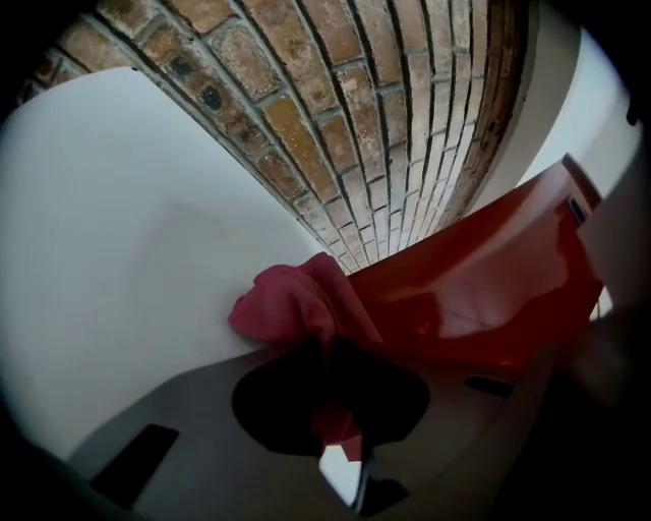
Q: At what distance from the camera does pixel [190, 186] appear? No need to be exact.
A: 109 millimetres.
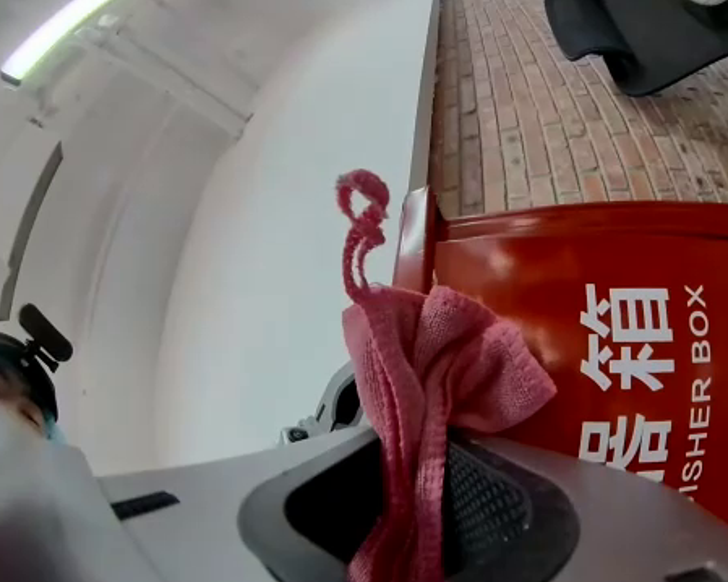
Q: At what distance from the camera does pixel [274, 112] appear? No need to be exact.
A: 1307 millimetres.
